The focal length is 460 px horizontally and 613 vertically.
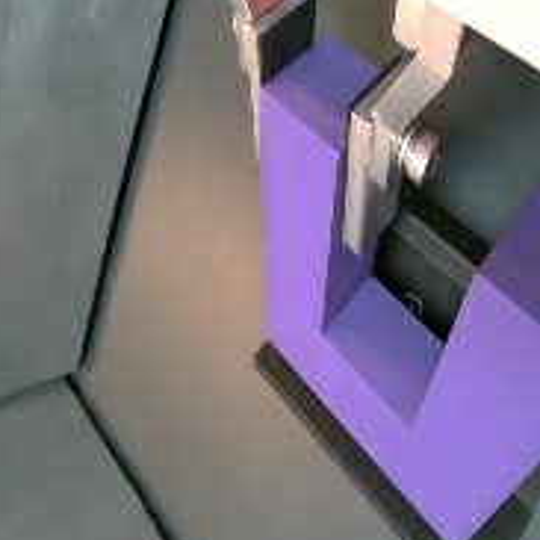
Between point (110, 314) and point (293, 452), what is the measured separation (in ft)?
0.54

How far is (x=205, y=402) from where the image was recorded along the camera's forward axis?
29.0 cm

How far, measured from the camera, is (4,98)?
0.945 feet

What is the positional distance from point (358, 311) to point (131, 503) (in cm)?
22.7

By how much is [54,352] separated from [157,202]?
126 mm

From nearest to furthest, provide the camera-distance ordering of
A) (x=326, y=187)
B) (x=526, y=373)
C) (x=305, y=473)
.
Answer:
(x=526, y=373) < (x=326, y=187) < (x=305, y=473)

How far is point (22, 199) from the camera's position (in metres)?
0.31

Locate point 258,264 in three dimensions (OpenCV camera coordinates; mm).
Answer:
(-6, -2, 258)

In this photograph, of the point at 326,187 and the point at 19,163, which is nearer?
the point at 326,187

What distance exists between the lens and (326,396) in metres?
0.19

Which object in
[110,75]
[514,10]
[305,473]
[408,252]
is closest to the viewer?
[514,10]

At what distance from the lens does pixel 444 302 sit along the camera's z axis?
192 millimetres

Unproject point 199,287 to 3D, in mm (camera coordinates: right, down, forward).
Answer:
(-43, 8, 286)

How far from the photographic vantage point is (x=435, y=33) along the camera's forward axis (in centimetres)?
9.8

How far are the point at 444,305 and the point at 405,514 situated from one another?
6.6 centimetres

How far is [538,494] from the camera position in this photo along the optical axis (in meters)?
0.17

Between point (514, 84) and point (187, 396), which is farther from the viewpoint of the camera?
point (187, 396)

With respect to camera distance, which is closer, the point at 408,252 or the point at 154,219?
the point at 408,252

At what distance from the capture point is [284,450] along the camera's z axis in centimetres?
25.5

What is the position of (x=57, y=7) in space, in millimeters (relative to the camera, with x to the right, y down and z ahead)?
(-122, -114, 273)

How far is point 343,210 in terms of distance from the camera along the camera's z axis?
138mm

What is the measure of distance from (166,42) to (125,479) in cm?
22.6
